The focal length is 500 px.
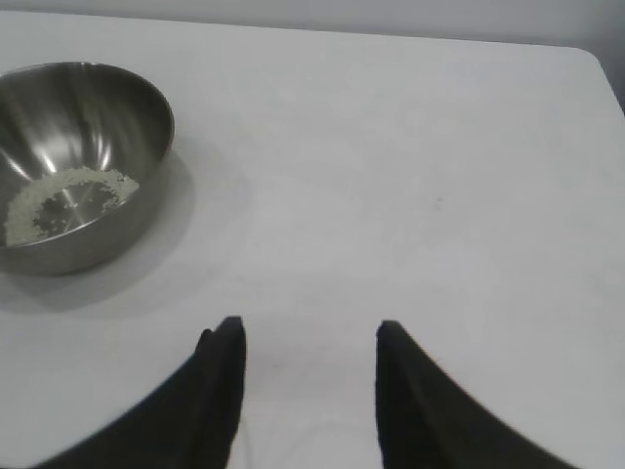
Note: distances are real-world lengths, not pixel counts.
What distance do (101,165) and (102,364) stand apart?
0.182 m

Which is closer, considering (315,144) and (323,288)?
(323,288)

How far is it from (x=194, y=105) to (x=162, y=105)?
0.131m

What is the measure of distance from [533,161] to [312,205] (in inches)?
8.26

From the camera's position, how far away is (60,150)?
0.428 metres

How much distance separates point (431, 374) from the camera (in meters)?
0.095

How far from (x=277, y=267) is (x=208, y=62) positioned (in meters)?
0.294

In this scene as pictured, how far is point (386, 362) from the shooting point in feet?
0.351

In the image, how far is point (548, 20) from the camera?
1.991 feet

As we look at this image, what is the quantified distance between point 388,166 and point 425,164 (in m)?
0.034

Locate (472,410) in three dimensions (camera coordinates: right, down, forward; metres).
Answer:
(0.026, 0.031, 0.084)

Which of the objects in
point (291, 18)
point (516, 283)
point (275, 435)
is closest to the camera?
point (275, 435)

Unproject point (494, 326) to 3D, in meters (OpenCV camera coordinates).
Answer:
(0.124, 0.072, 0.350)

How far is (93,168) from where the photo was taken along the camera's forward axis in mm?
431

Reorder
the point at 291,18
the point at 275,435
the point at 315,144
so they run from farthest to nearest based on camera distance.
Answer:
the point at 291,18 → the point at 315,144 → the point at 275,435

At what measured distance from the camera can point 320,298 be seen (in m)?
0.362

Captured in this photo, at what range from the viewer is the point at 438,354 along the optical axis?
33.6 cm

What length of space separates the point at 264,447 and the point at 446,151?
0.304m

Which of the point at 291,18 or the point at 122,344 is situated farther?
the point at 291,18

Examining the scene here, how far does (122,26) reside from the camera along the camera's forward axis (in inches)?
23.92

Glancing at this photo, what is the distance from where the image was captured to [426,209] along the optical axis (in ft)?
1.380

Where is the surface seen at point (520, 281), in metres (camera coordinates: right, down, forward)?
(0.152, 0.043, 0.375)

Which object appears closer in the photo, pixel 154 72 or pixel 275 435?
pixel 275 435
